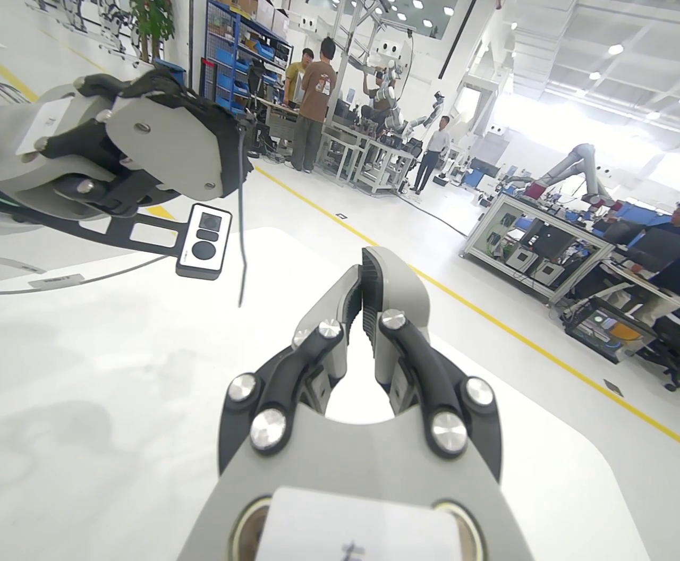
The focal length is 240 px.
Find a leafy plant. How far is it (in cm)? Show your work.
Location: (154, 14)
Edges: (138, 31), (173, 27)
Size in the image = √((173 − 138)² + (31 − 27)²) = 35 px
Real size ≈ 52.8 cm
Depth = focal length × real size ÷ size in the image = 240 × 52.8 ÷ 35 = 362.1 cm
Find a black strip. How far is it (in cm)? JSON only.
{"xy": [466, 20], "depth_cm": 470.1}
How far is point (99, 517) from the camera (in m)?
0.22
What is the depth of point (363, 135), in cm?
387.8
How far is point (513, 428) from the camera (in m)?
0.48
